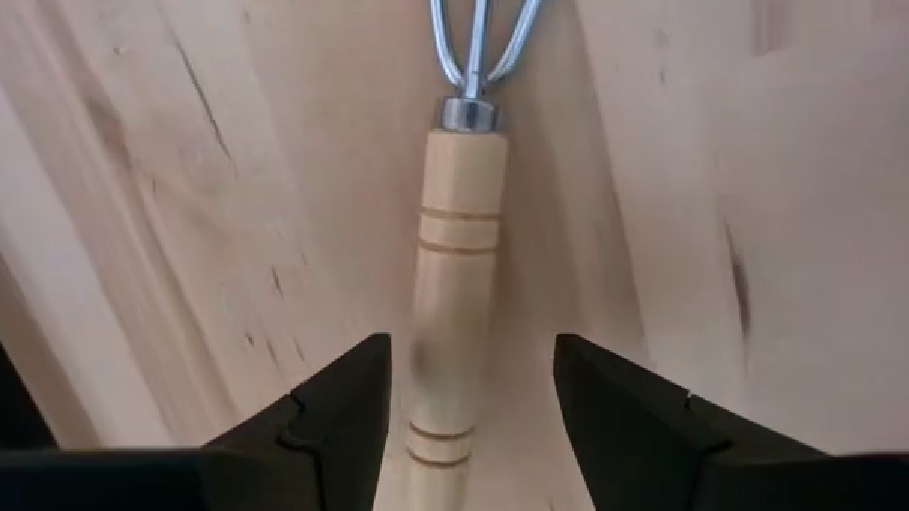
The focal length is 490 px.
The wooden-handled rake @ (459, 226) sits 31 mm from the gripper's fingertips.
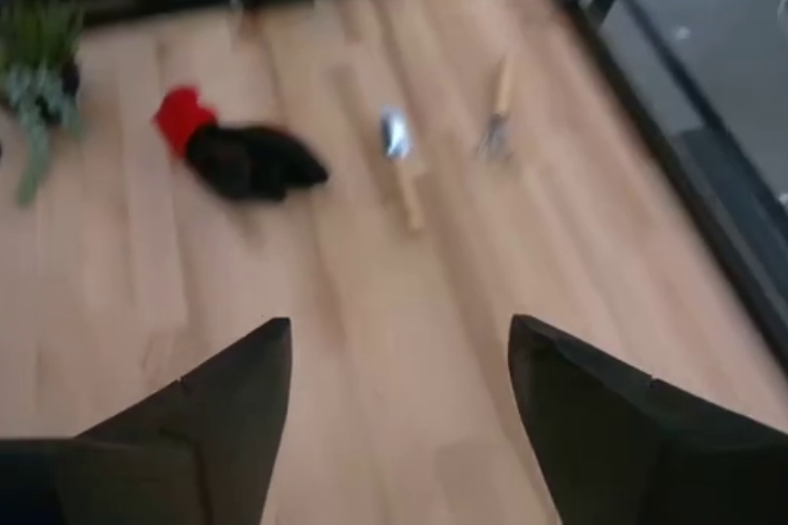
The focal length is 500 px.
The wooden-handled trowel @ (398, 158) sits 443 mm from the gripper's fingertips.
